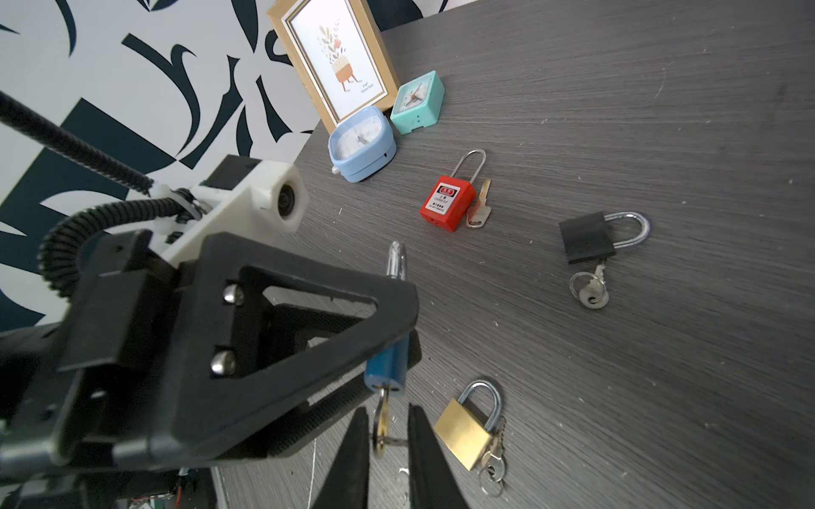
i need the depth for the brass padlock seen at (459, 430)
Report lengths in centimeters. 20.2 centimeters.
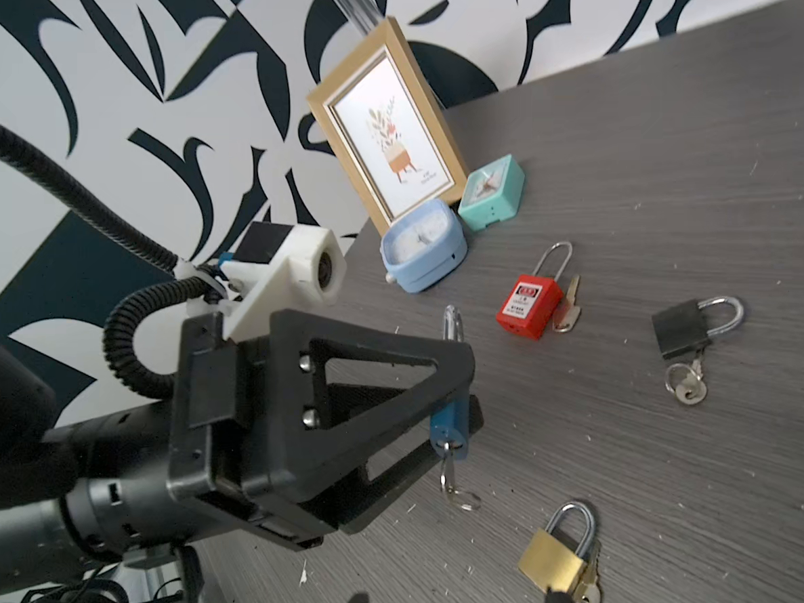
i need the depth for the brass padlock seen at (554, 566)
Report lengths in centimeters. 26.3 centimeters.
